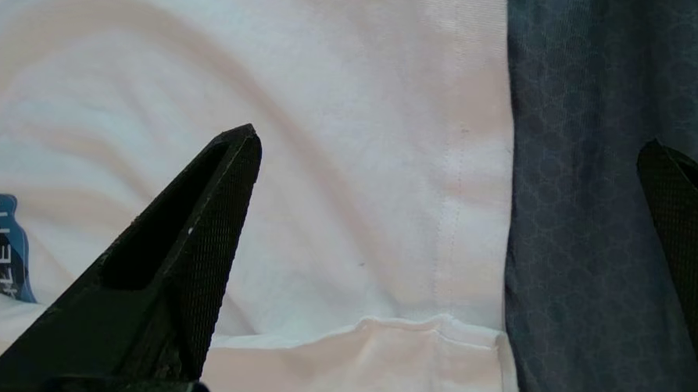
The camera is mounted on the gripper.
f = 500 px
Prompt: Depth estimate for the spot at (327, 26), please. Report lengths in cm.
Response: 20.8 centimetres.

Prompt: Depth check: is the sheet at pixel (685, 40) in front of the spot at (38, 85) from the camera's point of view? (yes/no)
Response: Yes.

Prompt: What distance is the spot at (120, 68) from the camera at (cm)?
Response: 28.0 centimetres.

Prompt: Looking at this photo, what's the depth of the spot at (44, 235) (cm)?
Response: 34.4 centimetres.

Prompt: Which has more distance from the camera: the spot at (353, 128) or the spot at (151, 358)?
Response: The spot at (353, 128).

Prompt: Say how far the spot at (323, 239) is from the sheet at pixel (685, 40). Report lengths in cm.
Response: 15.4 centimetres.

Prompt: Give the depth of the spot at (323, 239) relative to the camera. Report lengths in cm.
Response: 22.4 centimetres.

